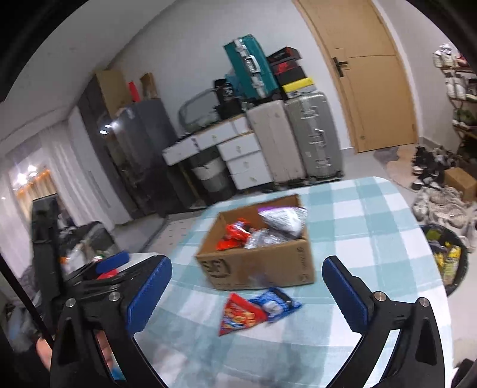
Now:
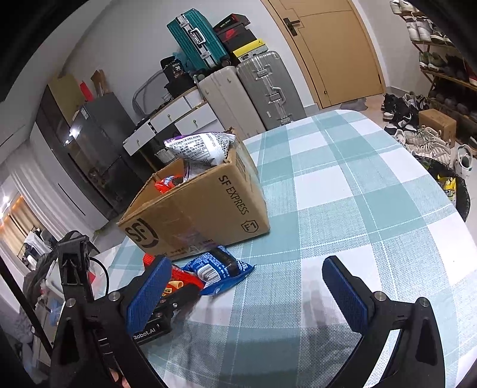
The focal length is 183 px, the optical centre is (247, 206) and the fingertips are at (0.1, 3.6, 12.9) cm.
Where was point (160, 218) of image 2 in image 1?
[240, 262]
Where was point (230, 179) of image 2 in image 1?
[304, 250]
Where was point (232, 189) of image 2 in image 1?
[303, 255]
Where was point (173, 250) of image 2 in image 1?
[238, 283]
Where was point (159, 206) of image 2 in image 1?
[244, 255]
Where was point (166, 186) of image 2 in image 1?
[239, 232]
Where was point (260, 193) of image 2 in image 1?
[311, 252]
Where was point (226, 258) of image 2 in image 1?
[285, 297]
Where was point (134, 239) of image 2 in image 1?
[205, 269]
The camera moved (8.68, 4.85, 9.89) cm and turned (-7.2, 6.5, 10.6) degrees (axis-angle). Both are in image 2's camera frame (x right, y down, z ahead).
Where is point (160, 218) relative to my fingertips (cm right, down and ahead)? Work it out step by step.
Same point in image 1: (240, 262)
Lens distortion: too large to triangulate
Depth ≈ 23.2 cm
Right of the camera ≈ -11.9 cm
Down from the camera ≈ 1.6 cm
Offset = (right, down, depth) - fingertips = (-11.9, 1.6, 23.2) - (0.1, 3.6, 12.9) = (-12.0, -2.0, 10.3) cm
Would the fingertips close on that exact spot? no
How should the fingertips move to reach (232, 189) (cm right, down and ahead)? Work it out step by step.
Same point in image 1: (303, 255)
Lens distortion: too large to triangulate
Depth ≈ 20.7 cm
Right of the camera = (x - centre x) · depth / focal length = (232 - 247) · 20.7 / 183 = -1.7 cm
Down from the camera = (y - centre y) · depth / focal length = (189 - 206) · 20.7 / 183 = -1.9 cm
Offset = (right, down, depth) - fingertips = (-1.7, -1.9, 20.7) - (0.1, 3.6, 12.9) = (-1.8, -5.5, 7.8) cm
Would the fingertips close on that exact spot? no
